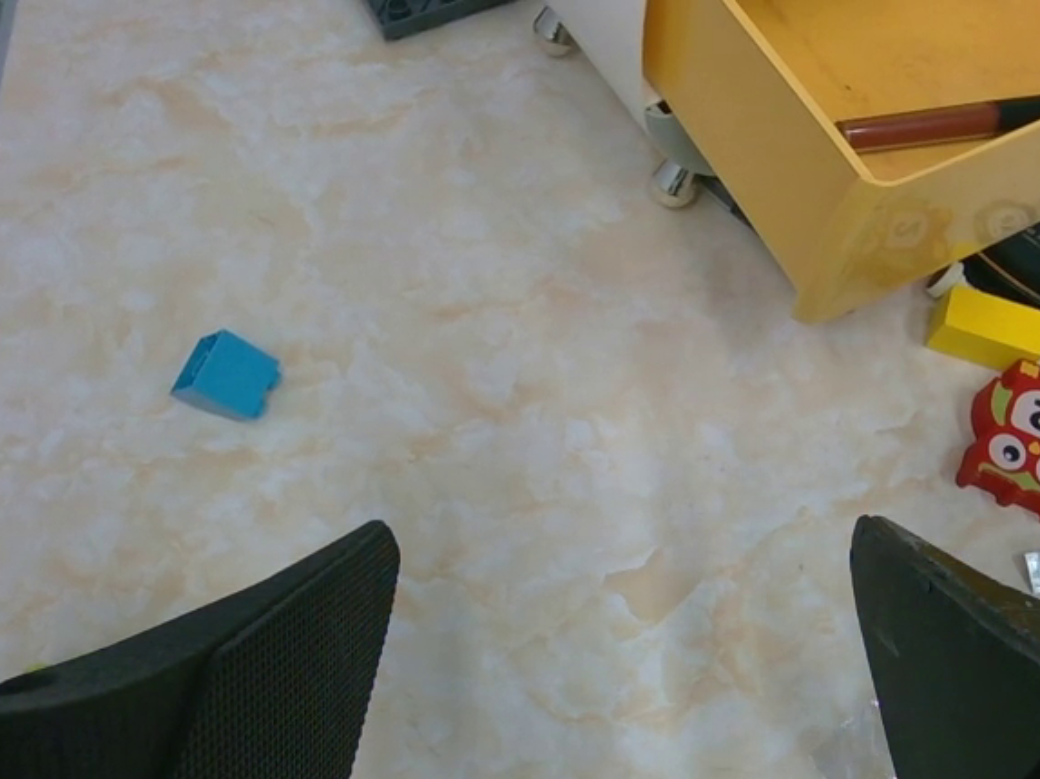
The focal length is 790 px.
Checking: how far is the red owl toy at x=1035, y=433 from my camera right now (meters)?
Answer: 0.365m
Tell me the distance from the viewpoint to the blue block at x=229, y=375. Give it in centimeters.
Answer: 35.3cm
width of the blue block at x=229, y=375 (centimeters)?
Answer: 4.1cm
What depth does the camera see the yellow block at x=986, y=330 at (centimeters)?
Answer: 37.8cm
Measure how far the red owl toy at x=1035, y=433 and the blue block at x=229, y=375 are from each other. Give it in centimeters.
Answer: 37.3cm
